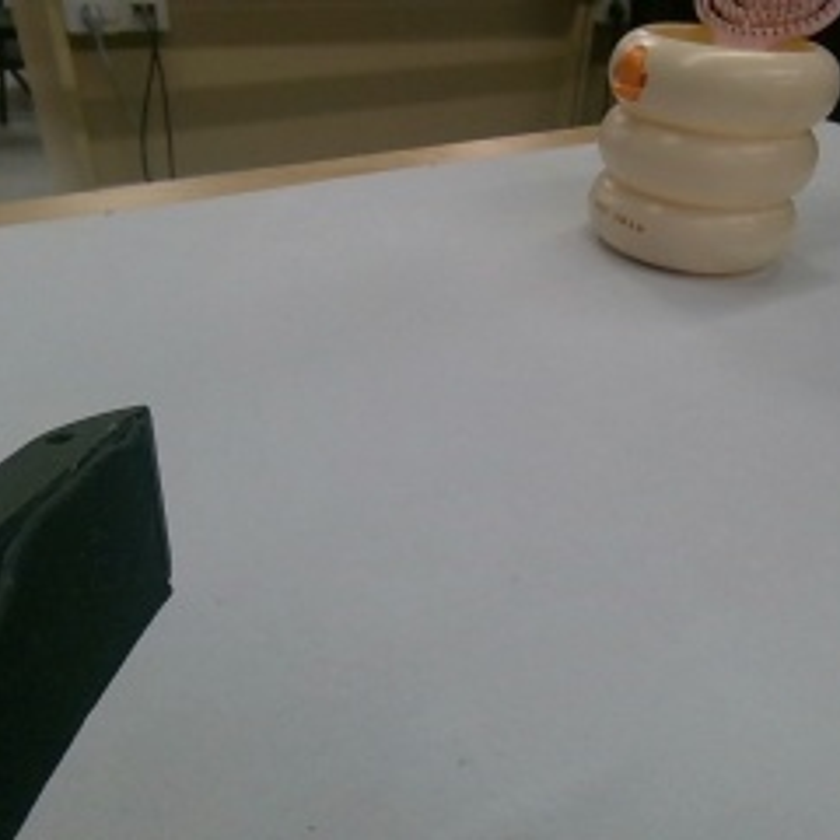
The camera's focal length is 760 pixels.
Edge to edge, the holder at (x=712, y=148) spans 9.8 cm.
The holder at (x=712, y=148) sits 33.1 cm from the camera.
